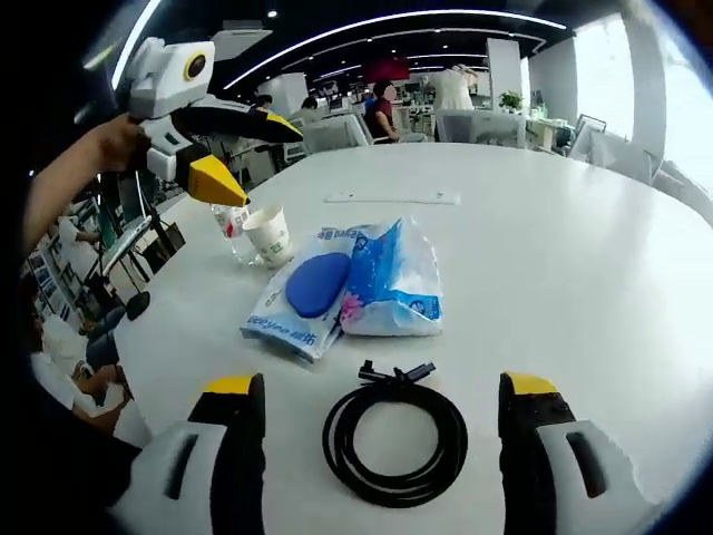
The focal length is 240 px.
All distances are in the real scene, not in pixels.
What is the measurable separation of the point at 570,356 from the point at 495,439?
12.2 cm

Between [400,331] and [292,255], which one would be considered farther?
[292,255]

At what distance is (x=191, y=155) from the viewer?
4.13 inches

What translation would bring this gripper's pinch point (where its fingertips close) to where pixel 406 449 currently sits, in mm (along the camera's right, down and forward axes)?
(13, 90, 25)

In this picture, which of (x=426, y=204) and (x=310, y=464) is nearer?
(x=310, y=464)

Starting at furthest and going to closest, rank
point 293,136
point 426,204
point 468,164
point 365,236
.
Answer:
point 468,164
point 426,204
point 365,236
point 293,136

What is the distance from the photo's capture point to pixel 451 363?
8.12 inches

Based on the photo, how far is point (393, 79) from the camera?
240.1 cm

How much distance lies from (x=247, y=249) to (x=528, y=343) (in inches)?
17.10

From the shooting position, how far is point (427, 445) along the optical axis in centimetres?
15.3

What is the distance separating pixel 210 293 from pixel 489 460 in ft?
1.54

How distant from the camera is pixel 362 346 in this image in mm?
239

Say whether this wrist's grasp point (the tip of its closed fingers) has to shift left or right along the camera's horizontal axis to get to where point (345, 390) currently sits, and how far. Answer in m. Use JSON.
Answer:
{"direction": "left", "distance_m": 0.040}

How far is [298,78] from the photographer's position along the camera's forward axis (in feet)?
12.78

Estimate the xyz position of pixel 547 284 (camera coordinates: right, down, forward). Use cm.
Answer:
(22.2, 1.6, 24.9)

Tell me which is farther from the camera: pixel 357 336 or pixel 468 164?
pixel 468 164

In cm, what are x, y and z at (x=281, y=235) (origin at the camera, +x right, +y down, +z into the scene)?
(-14.6, -5.7, 34.0)

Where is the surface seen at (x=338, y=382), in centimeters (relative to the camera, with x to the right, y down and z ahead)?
(-3.7, 10.7, 21.0)

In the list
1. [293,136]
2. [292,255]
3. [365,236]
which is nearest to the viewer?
[293,136]

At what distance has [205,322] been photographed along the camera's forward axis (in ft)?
0.98

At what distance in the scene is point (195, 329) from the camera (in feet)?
0.95

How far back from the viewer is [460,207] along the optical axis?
420mm

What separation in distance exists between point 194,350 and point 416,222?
1.378 ft

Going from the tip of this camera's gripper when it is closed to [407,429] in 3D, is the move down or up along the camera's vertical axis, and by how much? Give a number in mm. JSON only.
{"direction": "down", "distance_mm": 77}

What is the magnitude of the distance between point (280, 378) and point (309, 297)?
0.349 ft

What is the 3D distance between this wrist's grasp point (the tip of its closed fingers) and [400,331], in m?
0.10

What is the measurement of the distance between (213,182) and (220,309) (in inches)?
10.95
